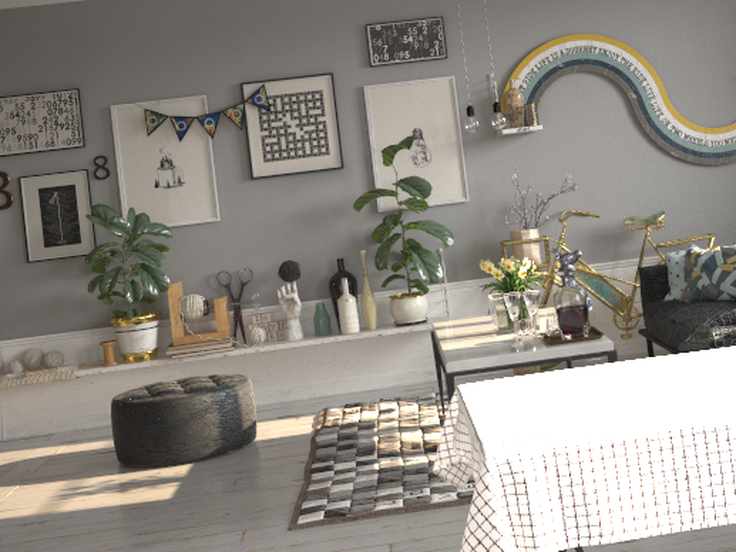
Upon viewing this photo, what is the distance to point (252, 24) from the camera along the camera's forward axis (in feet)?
25.9

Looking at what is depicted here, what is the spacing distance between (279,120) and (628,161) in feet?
7.33

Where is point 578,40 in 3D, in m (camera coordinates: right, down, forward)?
(1.34, -1.49, 7.86)

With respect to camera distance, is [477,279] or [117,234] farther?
[477,279]

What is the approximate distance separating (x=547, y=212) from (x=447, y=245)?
0.77 metres

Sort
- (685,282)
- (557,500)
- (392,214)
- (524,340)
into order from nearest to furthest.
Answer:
(557,500) < (524,340) < (685,282) < (392,214)

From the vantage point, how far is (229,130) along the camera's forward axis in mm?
7963

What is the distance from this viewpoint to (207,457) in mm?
6595

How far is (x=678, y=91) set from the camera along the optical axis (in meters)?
7.92

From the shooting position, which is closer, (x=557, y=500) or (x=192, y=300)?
(x=557, y=500)

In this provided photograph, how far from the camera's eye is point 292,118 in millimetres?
7933

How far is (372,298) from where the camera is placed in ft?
25.6

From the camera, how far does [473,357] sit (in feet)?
17.6

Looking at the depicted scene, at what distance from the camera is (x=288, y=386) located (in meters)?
8.07

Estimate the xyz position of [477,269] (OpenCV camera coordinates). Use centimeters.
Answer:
(69, -4, 802)

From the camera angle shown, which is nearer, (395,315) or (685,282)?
(685,282)

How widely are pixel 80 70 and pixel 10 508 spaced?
9.61 feet

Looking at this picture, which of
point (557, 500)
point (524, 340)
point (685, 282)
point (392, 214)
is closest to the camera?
point (557, 500)

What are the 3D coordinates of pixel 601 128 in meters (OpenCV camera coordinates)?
(1.49, -0.93, 7.94)

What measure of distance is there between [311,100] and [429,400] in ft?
6.67

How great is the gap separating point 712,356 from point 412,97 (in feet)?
16.7

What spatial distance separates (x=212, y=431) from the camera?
6.59 metres

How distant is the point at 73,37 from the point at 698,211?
409cm
